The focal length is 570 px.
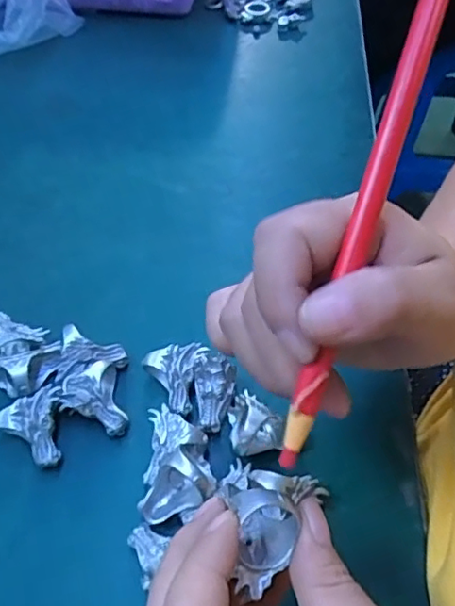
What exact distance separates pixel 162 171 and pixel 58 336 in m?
0.165

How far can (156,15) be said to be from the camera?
1.799 feet

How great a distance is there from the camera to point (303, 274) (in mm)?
176

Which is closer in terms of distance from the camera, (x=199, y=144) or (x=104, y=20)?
(x=199, y=144)

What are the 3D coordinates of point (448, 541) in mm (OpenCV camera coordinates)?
(95, 102, 251)

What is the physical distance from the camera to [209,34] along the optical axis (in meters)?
0.518

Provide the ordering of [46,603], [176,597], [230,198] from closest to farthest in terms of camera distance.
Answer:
[176,597], [46,603], [230,198]

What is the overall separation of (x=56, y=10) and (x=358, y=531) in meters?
0.525

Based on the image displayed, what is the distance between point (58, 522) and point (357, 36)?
46.7cm

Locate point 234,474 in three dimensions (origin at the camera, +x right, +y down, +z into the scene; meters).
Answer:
(0.003, 0.081, 0.278)

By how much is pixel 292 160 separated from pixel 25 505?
295mm

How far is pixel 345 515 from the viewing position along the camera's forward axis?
0.278m

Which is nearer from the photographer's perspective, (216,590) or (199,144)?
(216,590)

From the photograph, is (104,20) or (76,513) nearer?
(76,513)

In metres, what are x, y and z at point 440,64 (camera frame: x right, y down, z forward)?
(0.341, -0.384, 0.883)

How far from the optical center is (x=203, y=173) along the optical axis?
1.406 ft

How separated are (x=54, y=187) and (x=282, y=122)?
190 mm

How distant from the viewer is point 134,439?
30.3 cm

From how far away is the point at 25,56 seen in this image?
510mm

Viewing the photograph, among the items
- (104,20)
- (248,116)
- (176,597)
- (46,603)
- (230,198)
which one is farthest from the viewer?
(104,20)

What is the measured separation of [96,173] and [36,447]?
22.6 centimetres

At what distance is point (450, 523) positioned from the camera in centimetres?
25.5

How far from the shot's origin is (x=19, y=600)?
0.863 feet
